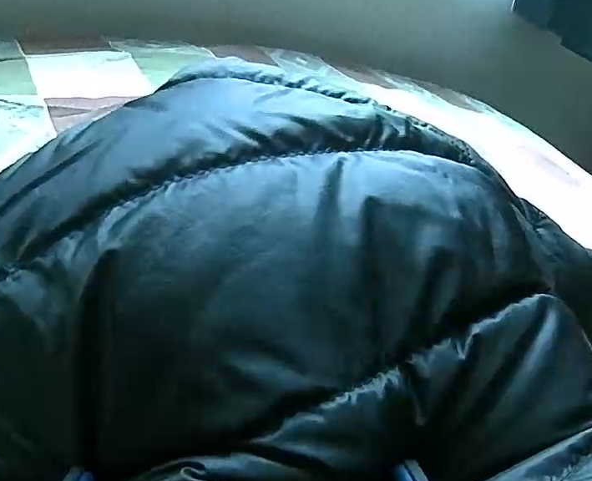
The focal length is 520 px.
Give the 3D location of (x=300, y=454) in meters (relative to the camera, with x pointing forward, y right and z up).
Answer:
(0.101, 0.001, -0.044)

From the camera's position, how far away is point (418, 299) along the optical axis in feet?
0.40

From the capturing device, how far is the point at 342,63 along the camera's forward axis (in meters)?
0.73

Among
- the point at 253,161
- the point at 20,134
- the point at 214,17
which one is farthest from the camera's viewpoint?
the point at 214,17

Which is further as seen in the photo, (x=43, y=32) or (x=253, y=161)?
(x=43, y=32)

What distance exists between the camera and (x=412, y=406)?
11.3 centimetres

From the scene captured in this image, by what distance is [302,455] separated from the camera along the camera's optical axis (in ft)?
0.33

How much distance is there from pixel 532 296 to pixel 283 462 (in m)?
0.09

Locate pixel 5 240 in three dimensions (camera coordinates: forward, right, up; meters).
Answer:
(0.111, -0.068, 0.003)

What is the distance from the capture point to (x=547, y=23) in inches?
35.60

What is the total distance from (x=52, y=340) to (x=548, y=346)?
0.13 meters

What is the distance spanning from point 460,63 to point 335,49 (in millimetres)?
323

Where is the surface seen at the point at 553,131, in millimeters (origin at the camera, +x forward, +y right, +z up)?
(1330, 724, 337)

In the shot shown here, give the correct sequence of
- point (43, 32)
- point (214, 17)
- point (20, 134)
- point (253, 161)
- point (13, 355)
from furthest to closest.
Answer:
point (214, 17) → point (43, 32) → point (20, 134) → point (253, 161) → point (13, 355)

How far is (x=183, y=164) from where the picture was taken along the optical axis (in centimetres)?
12.3

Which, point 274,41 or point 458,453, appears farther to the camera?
point 274,41

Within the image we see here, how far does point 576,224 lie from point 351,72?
1.162ft

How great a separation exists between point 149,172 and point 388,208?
0.188 feet

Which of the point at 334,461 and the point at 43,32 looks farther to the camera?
the point at 43,32

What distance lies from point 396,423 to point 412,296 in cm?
3.0

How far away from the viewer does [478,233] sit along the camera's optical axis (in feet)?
0.44

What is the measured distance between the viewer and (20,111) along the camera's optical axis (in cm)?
32.0

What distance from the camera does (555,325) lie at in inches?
5.32
